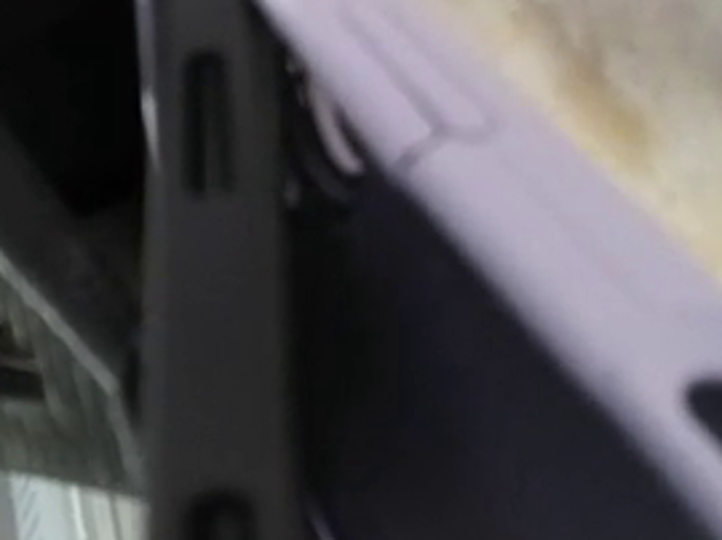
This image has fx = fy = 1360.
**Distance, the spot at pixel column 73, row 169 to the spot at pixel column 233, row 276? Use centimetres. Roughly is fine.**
11 cm

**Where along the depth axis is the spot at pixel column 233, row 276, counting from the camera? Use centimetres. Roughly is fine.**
8 cm

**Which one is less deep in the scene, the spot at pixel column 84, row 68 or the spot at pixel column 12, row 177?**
the spot at pixel column 12, row 177

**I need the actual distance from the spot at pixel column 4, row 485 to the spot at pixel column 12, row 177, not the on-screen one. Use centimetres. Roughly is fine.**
43 cm

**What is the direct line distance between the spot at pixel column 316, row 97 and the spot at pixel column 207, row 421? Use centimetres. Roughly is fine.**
3 cm

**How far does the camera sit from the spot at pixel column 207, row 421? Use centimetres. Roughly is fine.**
7 cm

